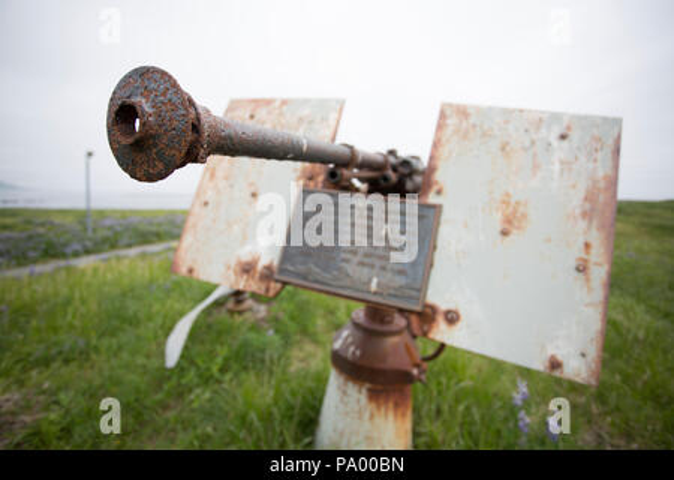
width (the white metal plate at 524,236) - 49 cm
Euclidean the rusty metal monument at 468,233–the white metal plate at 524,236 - 15 cm
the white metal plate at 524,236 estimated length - 73 cm
